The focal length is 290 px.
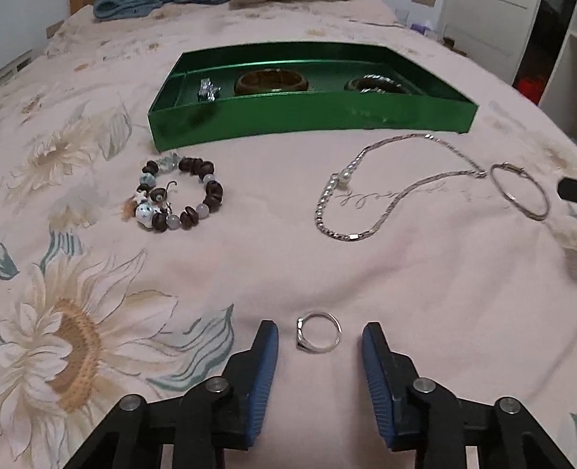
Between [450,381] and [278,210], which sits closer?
[450,381]

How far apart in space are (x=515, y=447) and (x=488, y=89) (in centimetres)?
55.3

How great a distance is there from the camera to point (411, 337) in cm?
11.7

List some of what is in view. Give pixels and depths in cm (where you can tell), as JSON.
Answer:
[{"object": "beaded bracelet", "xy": [178, 201]}, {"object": "thin silver bangle", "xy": [521, 191]}, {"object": "green tray", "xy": [313, 116], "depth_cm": 21.7}, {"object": "silver chain necklace", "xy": [390, 185]}, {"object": "small silver ring", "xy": [319, 332]}]

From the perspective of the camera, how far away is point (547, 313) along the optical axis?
0.12 metres

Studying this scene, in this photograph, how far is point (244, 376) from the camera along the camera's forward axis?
81 millimetres

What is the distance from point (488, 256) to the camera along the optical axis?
0.476 ft

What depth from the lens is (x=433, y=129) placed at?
9.51 inches

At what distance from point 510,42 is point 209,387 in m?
1.67

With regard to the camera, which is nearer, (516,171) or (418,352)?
(418,352)

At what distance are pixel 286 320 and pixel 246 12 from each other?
1.09 m

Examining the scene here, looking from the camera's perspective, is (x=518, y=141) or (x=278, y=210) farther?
(x=518, y=141)

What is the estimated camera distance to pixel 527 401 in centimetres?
8.9

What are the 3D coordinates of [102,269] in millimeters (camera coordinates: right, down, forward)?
(-101, 17, 135)

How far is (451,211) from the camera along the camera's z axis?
0.17 metres

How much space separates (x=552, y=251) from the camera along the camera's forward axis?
14.9cm

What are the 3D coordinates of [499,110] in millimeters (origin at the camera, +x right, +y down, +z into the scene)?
(284, -179, 302)

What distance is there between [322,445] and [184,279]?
3.77 inches
